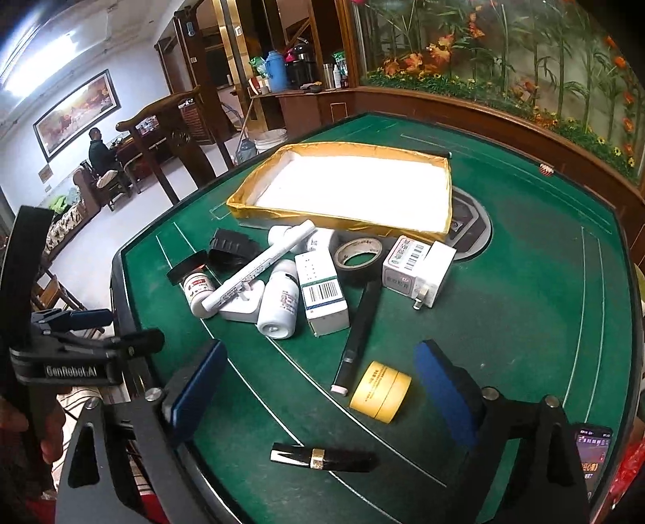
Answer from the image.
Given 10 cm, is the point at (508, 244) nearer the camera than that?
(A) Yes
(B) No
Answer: (B) No
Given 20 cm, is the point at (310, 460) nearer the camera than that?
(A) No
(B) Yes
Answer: (B) Yes
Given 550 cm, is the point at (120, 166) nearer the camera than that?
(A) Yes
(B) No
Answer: (A) Yes
